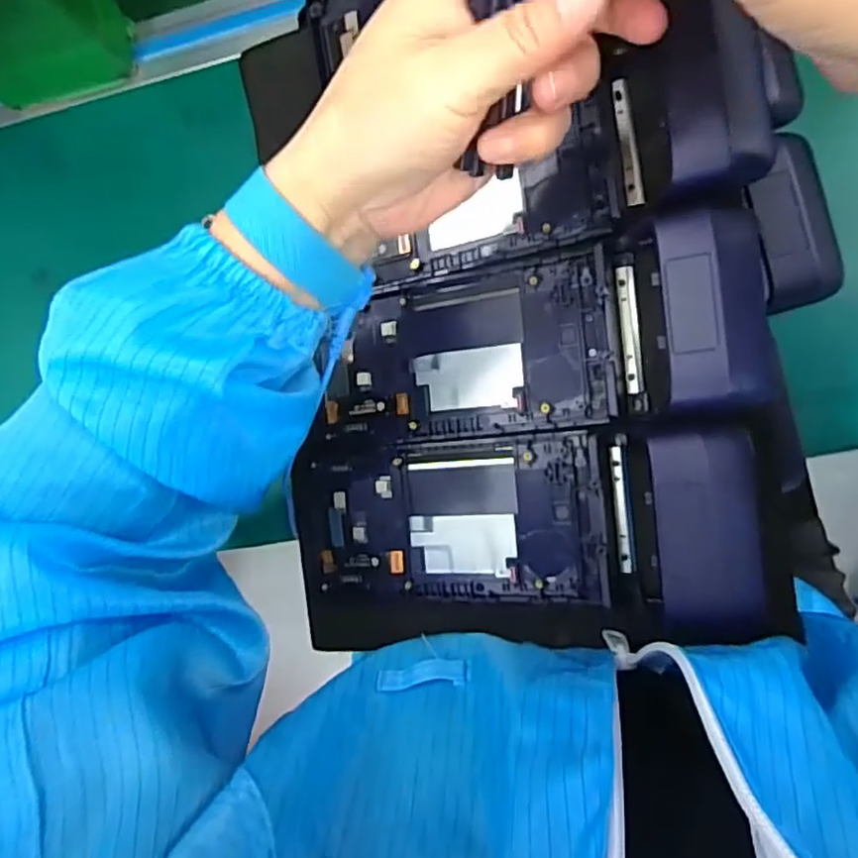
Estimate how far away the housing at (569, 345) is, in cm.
31.9
